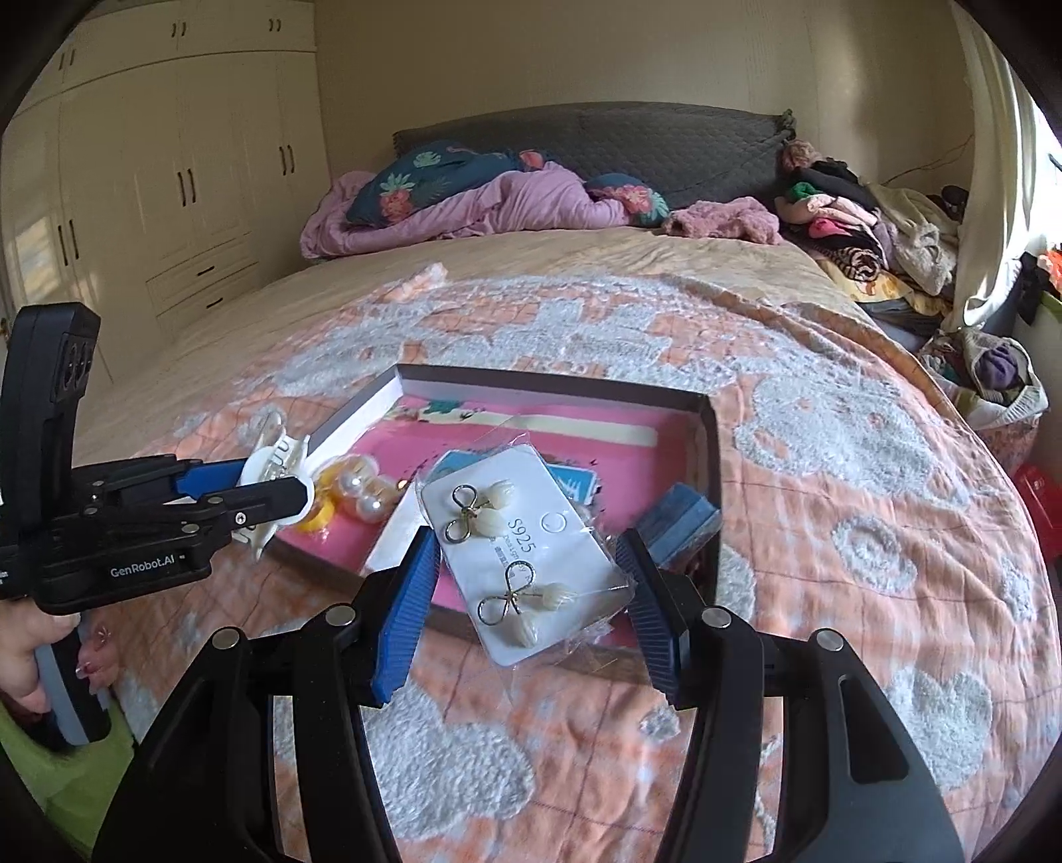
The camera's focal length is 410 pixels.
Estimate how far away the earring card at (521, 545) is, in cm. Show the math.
Actual size ~ 3.9 cm
Edge pixels: (454, 578), (580, 517)
Size in pixels = sqrt((580 - 454)**2 + (578 - 517)**2) = 140 px
Depth = focal length * actual size / size in pixels = 410 * 3.9 / 140 = 11.4 cm
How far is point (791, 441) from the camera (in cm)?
30.6
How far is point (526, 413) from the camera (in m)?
0.366
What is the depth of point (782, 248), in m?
1.026
